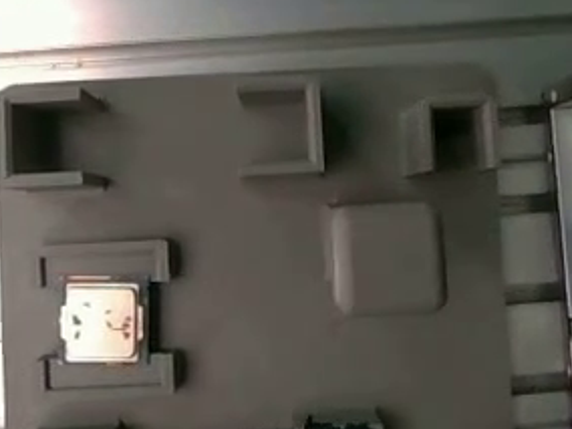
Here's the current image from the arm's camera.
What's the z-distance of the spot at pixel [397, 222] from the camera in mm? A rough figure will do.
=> ~210mm
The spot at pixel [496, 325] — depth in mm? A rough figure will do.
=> ~352mm
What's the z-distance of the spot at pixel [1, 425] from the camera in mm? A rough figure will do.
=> ~357mm
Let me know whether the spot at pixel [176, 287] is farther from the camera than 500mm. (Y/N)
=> N
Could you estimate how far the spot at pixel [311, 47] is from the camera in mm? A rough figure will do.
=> ~354mm
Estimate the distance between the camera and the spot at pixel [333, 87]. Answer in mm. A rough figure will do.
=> ~348mm
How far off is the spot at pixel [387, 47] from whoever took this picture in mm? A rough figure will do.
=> ~355mm
